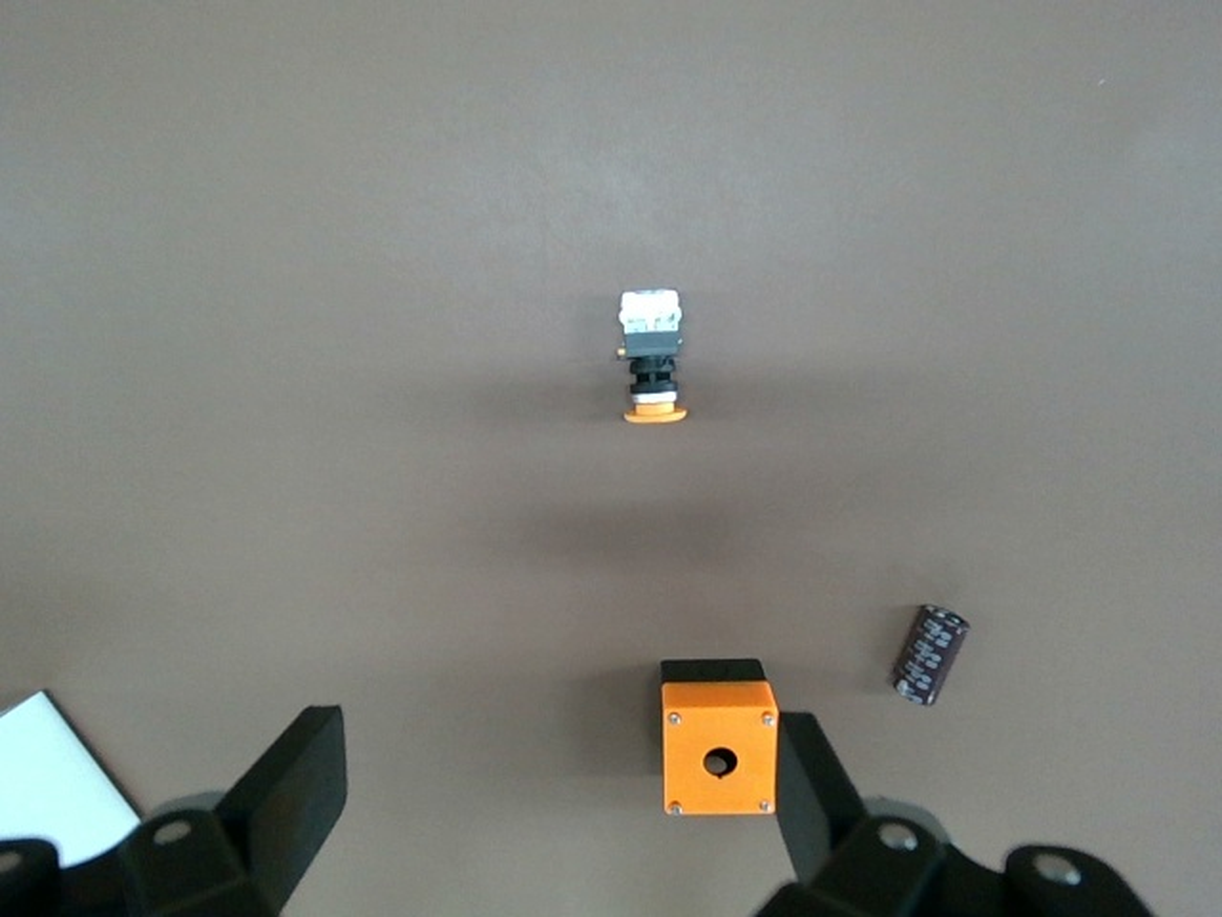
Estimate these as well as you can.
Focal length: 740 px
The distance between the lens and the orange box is 47.9cm.
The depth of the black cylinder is 49.4cm.
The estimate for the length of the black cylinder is 6.6cm.
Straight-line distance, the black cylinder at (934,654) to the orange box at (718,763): 16.2cm.
